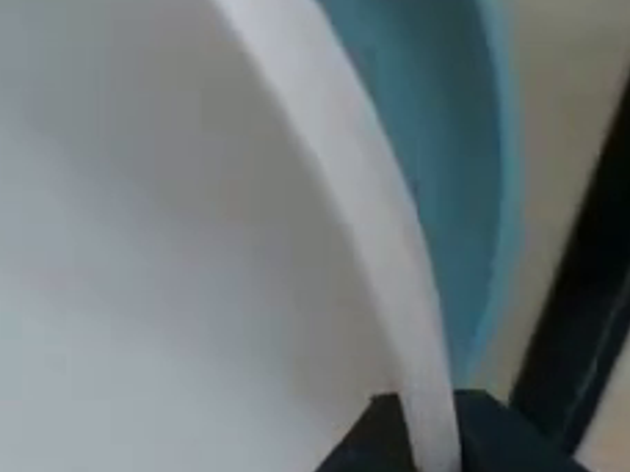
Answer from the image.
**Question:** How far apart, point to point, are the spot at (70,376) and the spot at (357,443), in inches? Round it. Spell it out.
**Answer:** Three inches.

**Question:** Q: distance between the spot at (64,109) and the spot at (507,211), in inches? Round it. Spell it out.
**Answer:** Nine inches.

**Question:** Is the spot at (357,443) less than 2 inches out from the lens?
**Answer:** No.

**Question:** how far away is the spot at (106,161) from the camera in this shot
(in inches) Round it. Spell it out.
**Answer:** Five inches.

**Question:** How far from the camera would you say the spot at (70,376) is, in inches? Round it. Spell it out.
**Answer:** Six inches.

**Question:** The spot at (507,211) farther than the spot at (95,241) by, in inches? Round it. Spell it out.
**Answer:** Seven inches.

